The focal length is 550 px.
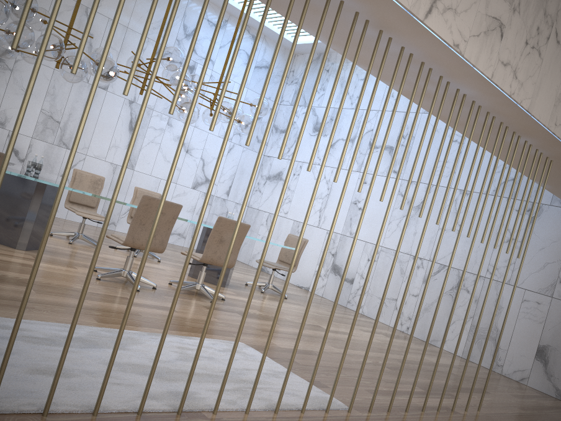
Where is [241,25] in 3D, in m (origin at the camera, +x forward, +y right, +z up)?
(11.77, -0.85, 3.98)

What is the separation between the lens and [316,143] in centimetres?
321

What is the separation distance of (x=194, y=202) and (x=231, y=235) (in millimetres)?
5509

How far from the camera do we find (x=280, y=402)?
341cm

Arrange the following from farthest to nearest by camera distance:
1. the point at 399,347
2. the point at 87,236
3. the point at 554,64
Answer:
the point at 87,236 → the point at 399,347 → the point at 554,64

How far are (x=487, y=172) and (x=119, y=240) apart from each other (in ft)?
12.2

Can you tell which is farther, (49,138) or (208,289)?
(49,138)

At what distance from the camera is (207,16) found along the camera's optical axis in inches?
442

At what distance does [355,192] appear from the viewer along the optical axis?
10554mm

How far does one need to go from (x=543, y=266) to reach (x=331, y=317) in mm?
5355

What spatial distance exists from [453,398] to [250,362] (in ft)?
7.40

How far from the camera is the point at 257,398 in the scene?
11.5 ft

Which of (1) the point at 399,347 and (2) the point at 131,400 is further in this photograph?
(1) the point at 399,347

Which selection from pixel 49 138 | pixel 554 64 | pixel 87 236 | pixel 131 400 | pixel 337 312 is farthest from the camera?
pixel 49 138

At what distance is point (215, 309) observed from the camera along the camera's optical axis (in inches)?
240

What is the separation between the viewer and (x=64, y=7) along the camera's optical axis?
943 centimetres

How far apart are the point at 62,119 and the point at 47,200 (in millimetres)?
4087

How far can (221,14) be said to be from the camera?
265cm

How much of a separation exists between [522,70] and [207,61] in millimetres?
2554

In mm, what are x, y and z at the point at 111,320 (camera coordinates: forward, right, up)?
(4352, -1335, -864)

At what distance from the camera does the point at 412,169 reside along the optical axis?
3854mm

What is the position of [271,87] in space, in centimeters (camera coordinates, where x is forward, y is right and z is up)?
(1260, -21, 282)
